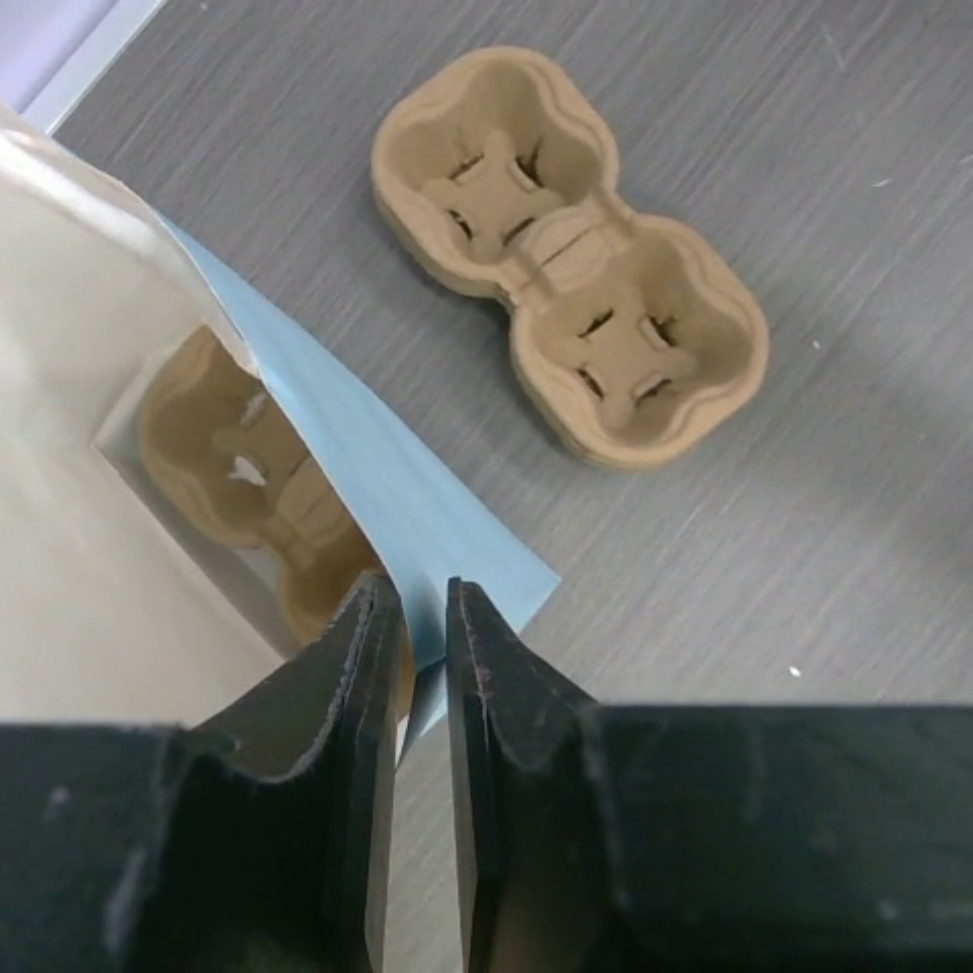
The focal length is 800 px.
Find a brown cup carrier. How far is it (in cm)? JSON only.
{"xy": [641, 339], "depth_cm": 40.8}
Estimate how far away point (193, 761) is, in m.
0.03
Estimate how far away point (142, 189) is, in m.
0.46
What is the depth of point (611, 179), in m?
0.37
